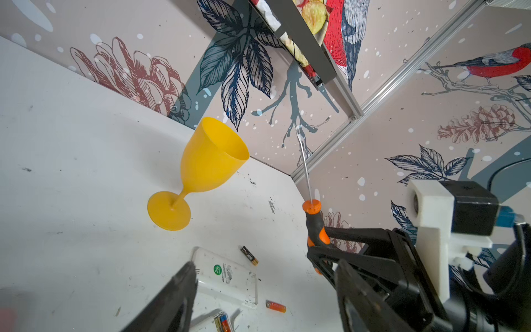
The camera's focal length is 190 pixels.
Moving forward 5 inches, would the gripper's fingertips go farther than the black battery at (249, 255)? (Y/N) N
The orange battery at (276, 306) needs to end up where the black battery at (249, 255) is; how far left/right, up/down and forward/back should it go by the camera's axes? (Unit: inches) 2.0 left / 2.7 up / 1.5 forward
